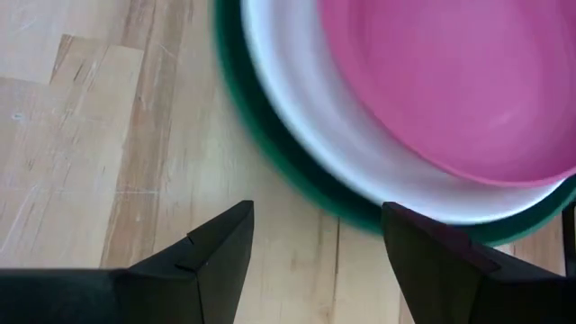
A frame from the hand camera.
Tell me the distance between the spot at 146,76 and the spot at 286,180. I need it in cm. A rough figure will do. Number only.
10
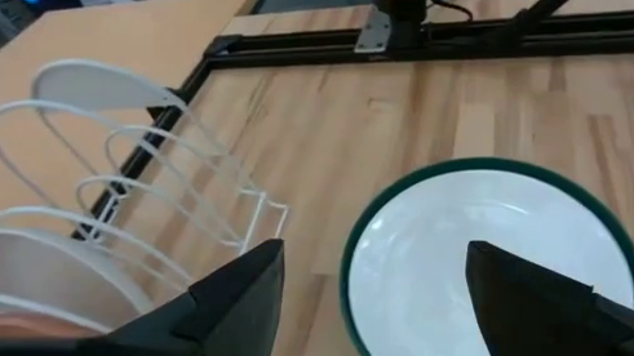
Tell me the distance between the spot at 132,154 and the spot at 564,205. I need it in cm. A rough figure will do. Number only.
59
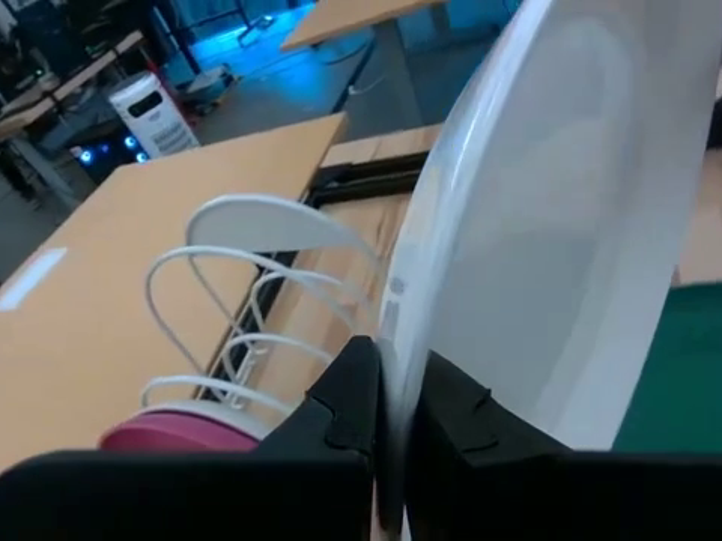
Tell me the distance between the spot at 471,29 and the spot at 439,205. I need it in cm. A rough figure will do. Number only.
370
